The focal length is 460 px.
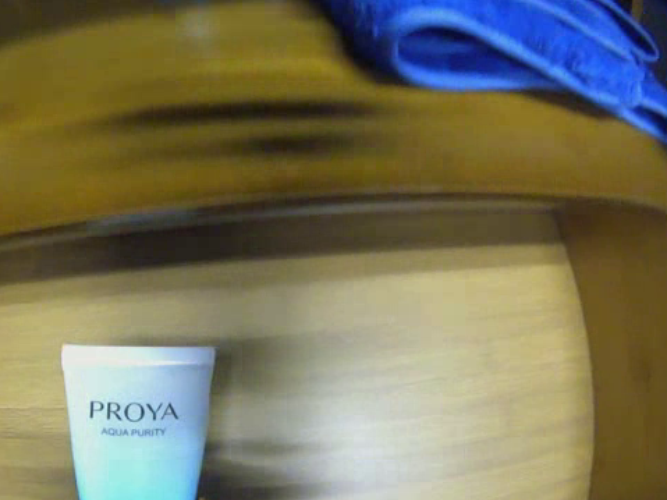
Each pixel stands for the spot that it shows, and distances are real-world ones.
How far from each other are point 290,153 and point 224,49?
0.196 ft

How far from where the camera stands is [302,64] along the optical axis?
0.490 ft

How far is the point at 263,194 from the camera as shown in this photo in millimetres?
121

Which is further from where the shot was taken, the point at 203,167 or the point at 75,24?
the point at 75,24

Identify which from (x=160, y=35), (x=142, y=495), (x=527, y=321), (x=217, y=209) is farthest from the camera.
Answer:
(x=527, y=321)

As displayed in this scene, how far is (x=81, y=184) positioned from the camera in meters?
0.12

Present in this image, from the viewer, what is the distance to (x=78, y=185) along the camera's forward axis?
11.5 cm

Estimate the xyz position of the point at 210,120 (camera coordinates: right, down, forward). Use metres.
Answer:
(-0.034, -0.046, 0.132)

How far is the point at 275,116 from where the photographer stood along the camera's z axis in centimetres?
13.5

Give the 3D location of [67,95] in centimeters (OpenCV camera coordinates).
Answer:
(-8.4, -6.7, 13.2)

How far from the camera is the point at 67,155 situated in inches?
4.71

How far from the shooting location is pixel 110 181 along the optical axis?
0.12 m

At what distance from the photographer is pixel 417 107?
0.15m

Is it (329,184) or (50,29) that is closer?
(329,184)

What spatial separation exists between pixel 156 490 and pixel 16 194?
0.347 ft

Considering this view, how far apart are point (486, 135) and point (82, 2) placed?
182 millimetres

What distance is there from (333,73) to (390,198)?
2.27 inches
